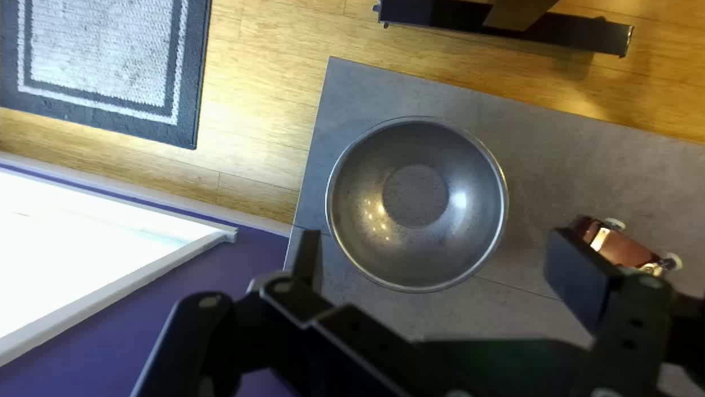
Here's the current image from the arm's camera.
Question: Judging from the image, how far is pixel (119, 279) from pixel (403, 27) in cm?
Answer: 97.5

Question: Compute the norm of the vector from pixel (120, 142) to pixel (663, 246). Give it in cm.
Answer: 154.2

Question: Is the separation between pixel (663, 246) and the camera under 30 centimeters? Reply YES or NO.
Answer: NO

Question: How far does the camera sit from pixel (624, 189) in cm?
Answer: 48.3

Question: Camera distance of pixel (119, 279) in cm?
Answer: 75.5

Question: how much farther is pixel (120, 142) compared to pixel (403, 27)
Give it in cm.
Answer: 24.2

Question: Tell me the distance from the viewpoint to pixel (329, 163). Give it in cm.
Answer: 54.3

